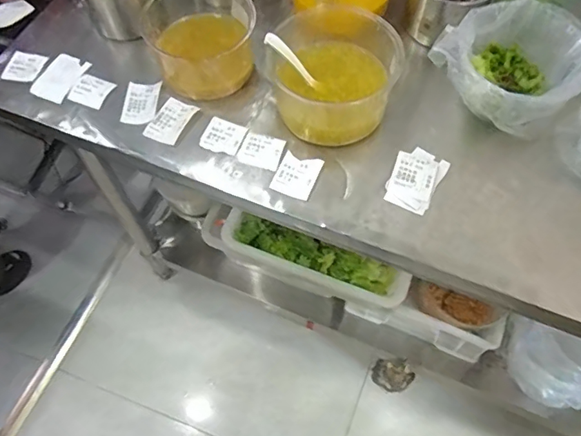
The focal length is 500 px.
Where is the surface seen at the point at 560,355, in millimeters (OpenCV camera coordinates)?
(524, 266, 950)

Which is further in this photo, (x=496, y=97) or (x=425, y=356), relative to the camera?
(x=425, y=356)

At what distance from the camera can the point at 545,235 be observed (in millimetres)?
654

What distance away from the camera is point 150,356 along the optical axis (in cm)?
136.3

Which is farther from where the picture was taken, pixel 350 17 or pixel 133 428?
pixel 133 428

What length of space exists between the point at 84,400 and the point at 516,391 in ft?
3.63

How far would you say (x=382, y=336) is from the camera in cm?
117.9

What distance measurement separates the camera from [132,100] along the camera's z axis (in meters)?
0.75

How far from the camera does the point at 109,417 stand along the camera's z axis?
51.77 inches

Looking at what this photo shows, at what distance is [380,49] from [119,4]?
0.39m

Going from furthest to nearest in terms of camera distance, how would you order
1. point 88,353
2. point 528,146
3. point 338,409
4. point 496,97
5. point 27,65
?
point 88,353 > point 338,409 > point 27,65 > point 528,146 > point 496,97

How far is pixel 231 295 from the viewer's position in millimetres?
1363

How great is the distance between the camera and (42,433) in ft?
4.24

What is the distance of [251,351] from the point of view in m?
1.33

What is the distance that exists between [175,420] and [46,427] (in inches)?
13.09

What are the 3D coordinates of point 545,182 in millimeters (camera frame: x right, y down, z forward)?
(360, -49, 706)

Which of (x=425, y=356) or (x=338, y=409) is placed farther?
(x=338, y=409)

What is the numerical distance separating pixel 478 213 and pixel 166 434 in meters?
1.03

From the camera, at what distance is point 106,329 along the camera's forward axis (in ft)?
4.65

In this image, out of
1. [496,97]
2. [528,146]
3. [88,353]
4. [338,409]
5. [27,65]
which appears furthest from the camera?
[88,353]

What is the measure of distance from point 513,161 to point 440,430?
79.6 cm

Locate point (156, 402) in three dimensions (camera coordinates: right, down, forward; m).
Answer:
(-0.356, 0.491, 1.323)

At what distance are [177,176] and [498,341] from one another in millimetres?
760
